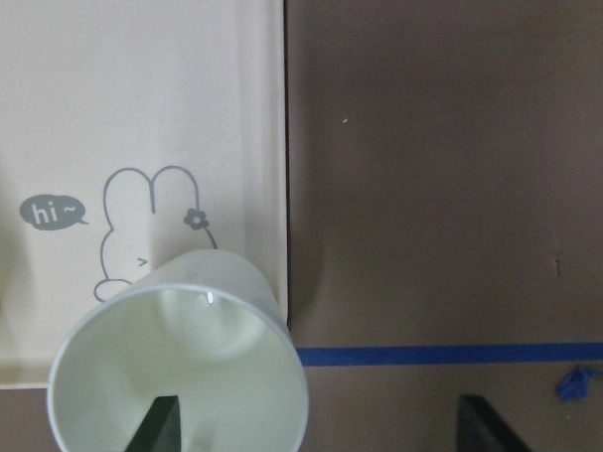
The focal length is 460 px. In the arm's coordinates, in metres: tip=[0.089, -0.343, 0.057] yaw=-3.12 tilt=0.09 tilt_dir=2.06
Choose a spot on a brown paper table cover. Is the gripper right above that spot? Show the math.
Brown paper table cover: pixel (444, 179)
Where the gripper would land: (308, 332)
Gap right in the picture ≈ 0.063 m
Gap up in the picture ≈ 0.074 m
Picture right, in the arm's axes = (cos(yaw), sin(yaw)) = (cos(-3.12), sin(-3.12)) = (-1.000, -0.022)
Picture up, in the arm's axes = (-sin(yaw), cos(yaw)) = (0.022, -1.000)
Move = gap right × picture right + gap up × picture up = 0.063 × (-1.000, -0.022) + 0.074 × (0.022, -1.000) = (-0.061, -0.075) m
Target = tip + move = (0.089, -0.343) + (-0.061, -0.075) = (0.028, -0.418) m
Length of the move = √((-0.061)² + (-0.075)²) = 0.097 m
Lined up (within 0.02 m)? 0.097 ≥ 0.02, so no
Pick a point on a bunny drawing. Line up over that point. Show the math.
Bunny drawing: pixel (152, 224)
Where the gripper would land: (308, 332)
Gap right in the picture ≈ -0.070 m
Gap up in the picture ≈ 0.057 m
Picture right, in the arm's axes = (cos(yaw), sin(yaw)) = (cos(-3.12), sin(-3.12)) = (-1.000, -0.022)
Picture up, in the arm's axes = (-sin(yaw), cos(yaw)) = (0.022, -1.000)
Move = gap right × picture right + gap up × picture up = -0.070 × (-1.000, -0.022) + 0.057 × (0.022, -1.000) = (0.071, -0.055) m
Target = tip + move = (0.089, -0.343) + (0.071, -0.055) = (0.160, -0.398) m
Length of the move = √(0.071² + (-0.055)²) = 0.090 m
Lined up already (within 0.02 m)? 0.090 ≥ 0.02, so no
